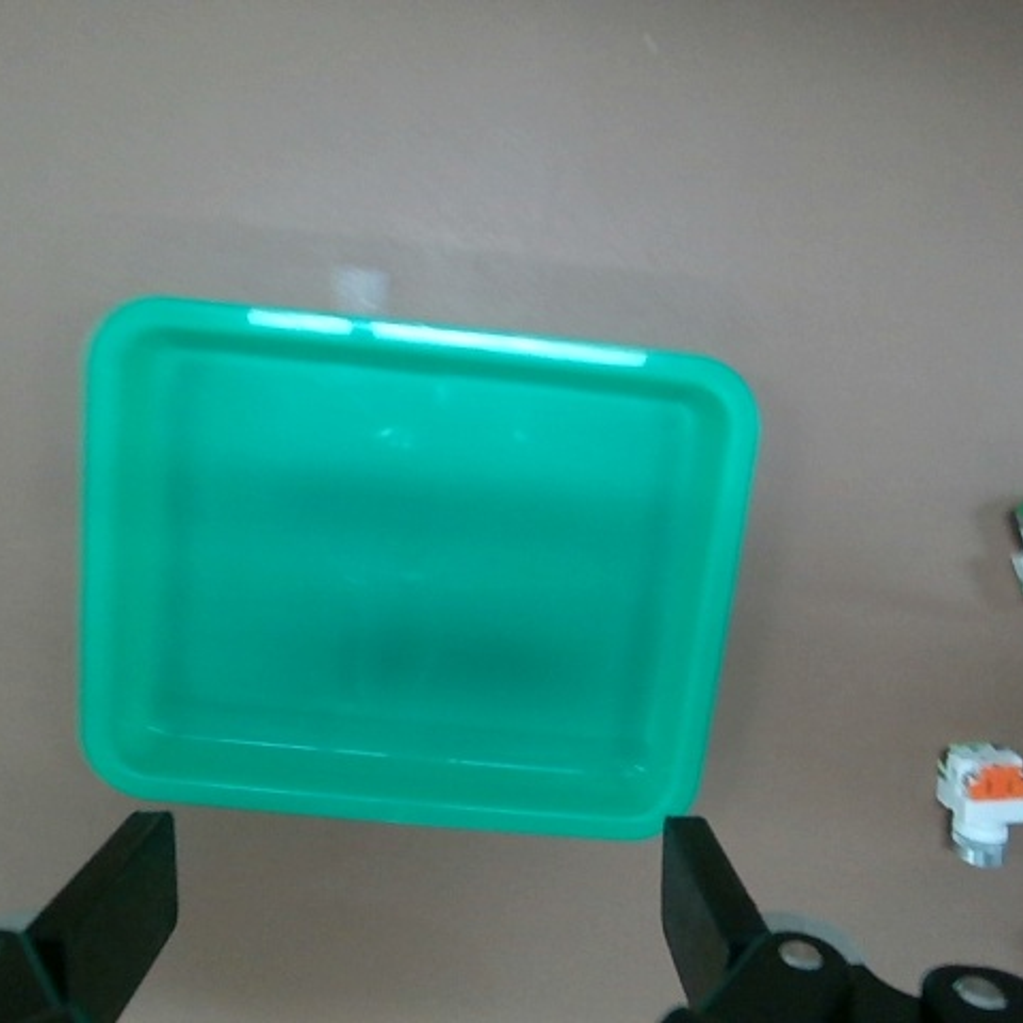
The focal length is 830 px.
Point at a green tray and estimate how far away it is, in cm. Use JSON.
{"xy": [412, 565], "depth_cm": 45.2}
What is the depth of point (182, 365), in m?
0.428
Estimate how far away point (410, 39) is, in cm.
40.2
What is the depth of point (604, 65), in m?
0.406
